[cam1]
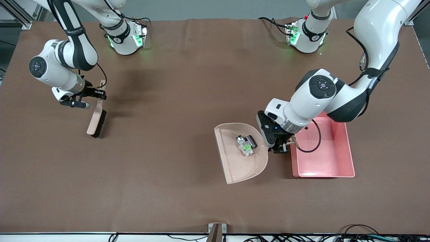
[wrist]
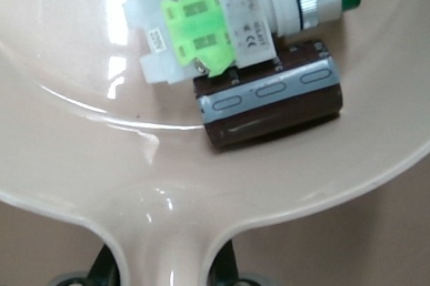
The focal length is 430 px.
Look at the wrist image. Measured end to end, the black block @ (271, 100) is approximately 5.7 cm.
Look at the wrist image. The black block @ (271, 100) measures 2.8 cm across.
